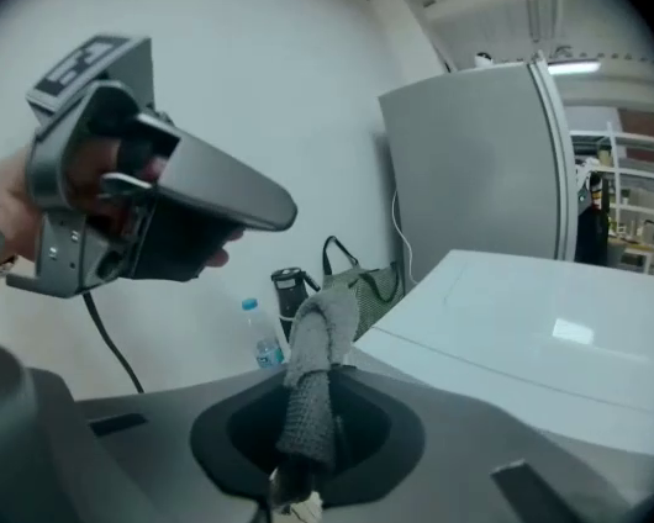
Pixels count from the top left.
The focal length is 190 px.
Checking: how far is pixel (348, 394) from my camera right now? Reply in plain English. The range from the camera to pixel (348, 394) is 6.9 centimeters.
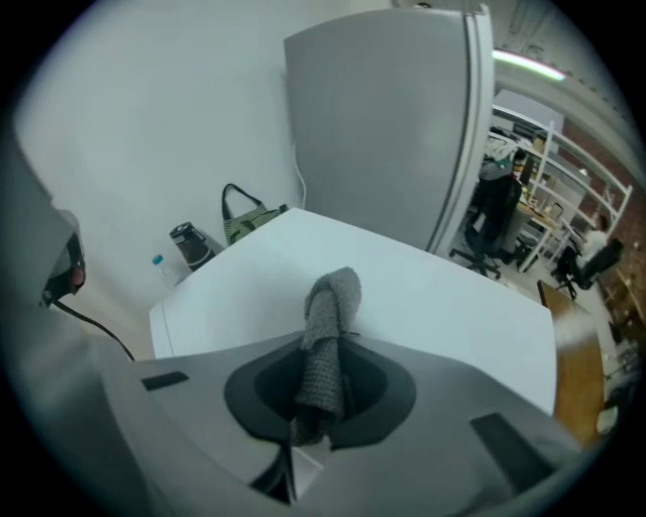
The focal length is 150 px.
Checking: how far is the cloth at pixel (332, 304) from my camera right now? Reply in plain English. The range from the camera to the cloth at pixel (332, 304) is 10.1 centimeters.
